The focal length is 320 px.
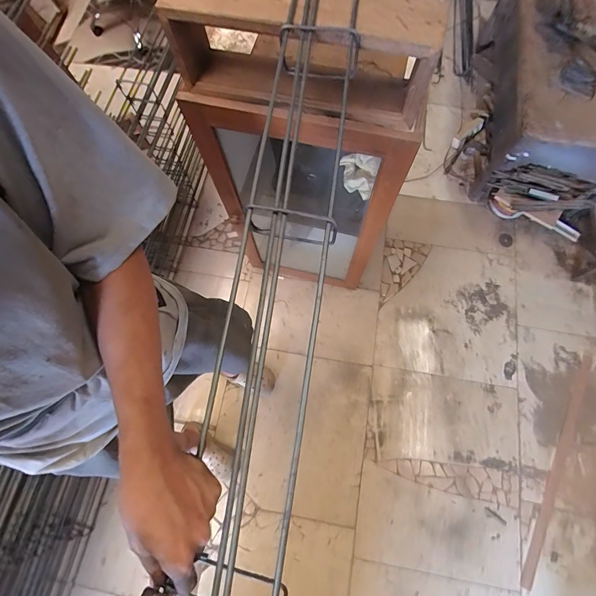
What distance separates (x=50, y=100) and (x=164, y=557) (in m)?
0.354

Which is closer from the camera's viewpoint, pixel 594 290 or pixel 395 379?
pixel 395 379

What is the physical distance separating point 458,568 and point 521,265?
1.295m

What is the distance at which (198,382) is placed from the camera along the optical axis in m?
1.343

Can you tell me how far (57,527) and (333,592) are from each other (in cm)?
103.7

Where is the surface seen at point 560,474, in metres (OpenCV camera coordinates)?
(1.047, 0.704, 1.269)

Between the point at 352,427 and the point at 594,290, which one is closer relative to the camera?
the point at 352,427

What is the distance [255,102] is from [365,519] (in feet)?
4.618

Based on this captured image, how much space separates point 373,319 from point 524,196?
0.845 metres

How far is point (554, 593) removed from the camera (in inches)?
46.39

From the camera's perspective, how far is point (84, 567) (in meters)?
1.199

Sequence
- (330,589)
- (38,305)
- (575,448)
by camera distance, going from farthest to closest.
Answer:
(575,448), (330,589), (38,305)

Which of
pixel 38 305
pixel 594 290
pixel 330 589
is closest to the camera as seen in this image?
pixel 38 305

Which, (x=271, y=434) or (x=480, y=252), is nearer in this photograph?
(x=271, y=434)

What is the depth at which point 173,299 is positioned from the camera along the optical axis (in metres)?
0.472

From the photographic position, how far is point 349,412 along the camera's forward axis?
1330 mm

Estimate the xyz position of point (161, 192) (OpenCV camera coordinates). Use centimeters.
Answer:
(-13.4, -10.4, 31.2)

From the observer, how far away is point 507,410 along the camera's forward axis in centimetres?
134.1

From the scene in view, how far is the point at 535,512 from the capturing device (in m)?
1.239

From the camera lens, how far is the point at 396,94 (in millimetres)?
600

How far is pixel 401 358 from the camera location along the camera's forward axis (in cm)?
139.0

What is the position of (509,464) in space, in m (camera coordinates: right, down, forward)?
(0.852, 0.672, 1.282)

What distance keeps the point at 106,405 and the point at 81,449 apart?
11.0 centimetres
